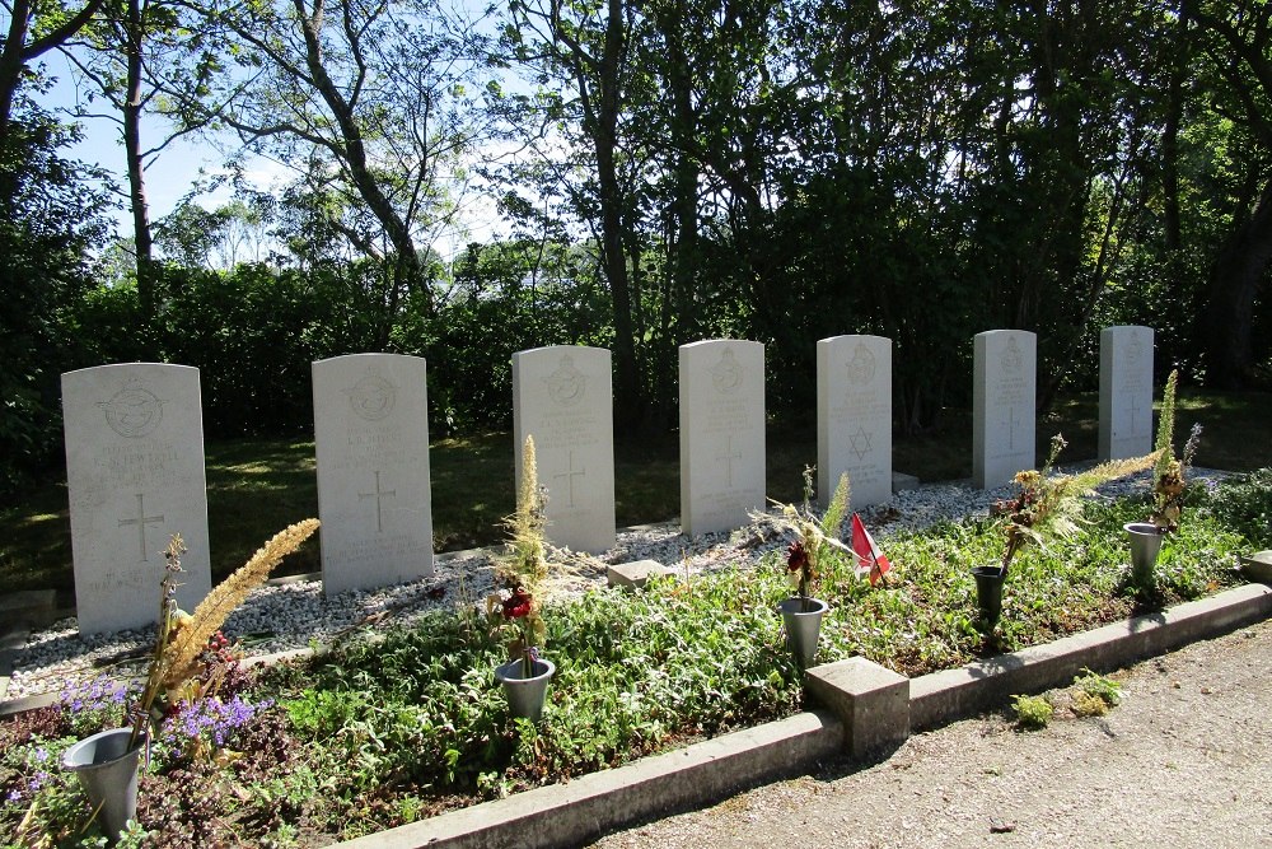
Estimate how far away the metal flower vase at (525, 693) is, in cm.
331.6
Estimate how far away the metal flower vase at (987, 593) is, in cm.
448.4
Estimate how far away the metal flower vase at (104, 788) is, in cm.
262.3
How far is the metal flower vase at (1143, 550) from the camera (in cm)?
506.6
